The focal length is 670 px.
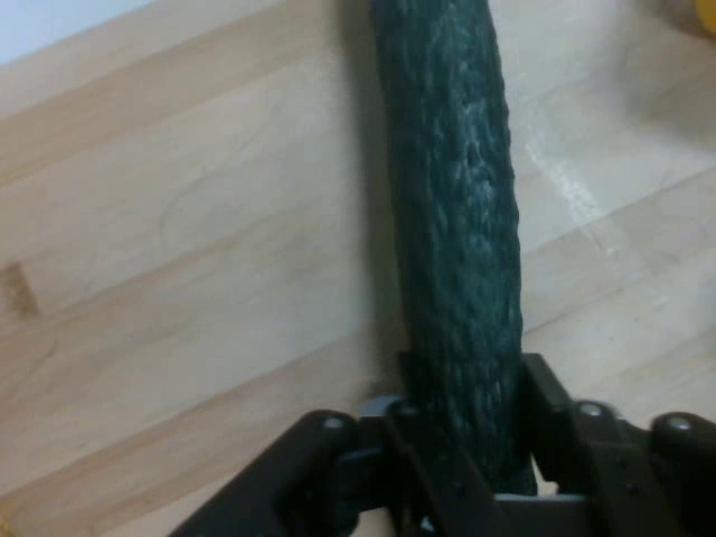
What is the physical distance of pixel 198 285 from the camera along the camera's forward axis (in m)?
0.225

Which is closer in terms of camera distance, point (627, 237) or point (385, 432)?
point (385, 432)

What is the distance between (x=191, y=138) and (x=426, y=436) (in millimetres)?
153

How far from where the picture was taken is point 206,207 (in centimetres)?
23.1

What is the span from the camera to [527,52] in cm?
24.3

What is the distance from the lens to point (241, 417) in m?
0.217

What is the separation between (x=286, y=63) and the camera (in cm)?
24.1

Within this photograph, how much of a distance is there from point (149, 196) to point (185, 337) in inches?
1.98

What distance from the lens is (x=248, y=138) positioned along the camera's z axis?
236 millimetres

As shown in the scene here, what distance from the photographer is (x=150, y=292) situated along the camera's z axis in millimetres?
225

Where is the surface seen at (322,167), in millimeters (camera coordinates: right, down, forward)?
(-12, -35, 234)

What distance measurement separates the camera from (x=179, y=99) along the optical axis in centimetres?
23.9

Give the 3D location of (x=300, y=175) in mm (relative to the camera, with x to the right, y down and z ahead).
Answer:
(-20, -32, 233)

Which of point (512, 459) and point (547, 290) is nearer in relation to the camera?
point (512, 459)

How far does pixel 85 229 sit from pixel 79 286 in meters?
0.019

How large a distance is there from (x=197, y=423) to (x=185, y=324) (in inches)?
1.26

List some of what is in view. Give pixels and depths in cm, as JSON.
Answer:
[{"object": "cucumber", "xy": [453, 223], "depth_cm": 16.6}]
